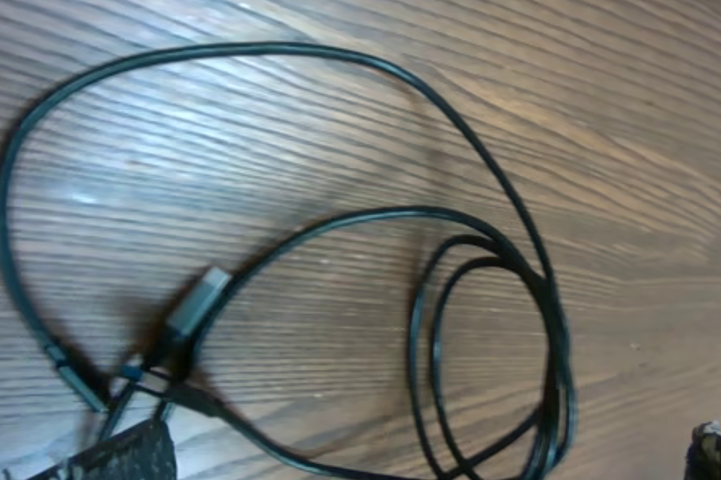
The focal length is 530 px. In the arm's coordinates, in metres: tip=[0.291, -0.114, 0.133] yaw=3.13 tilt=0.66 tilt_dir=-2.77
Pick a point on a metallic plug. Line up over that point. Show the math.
Metallic plug: pixel (196, 306)
Spot straight below the gripper: (222, 285)
Offset right in the image: about -0.011 m
Offset up in the image: about -0.005 m
Image right, in the arm's axes = (cos(yaw), sin(yaw)) = (cos(3.13), sin(3.13)) = (-1.000, 0.012)
Image up, in the arm's axes = (-sin(yaw), cos(yaw)) = (-0.012, -1.000)
Move = offset right * image right + offset up * image up = -0.011 * (-1.000, 0.012) + (-0.005) * (-0.012, -1.000) = (0.011, 0.005) m
Goal = tip + move = (0.291, -0.114) + (0.011, 0.005) = (0.302, -0.109) m
Distance to move = sqrt(0.011^2 + 0.005^2) = 0.012 m
Already lined up (within 0.02 m)? 0.012 < 0.02, so yes
